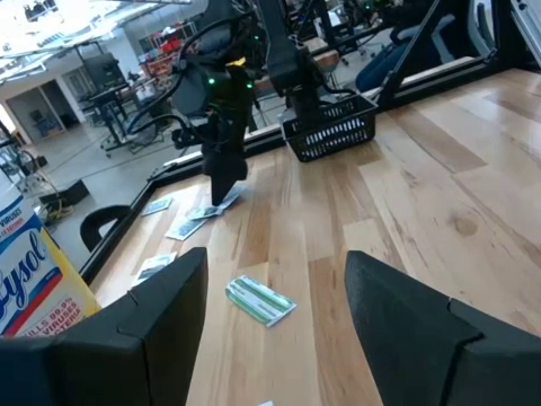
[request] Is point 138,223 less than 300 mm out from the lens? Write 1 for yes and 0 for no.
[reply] 0
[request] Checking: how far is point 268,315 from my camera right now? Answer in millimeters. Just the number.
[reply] 342
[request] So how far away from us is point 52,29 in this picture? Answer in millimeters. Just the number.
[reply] 4453
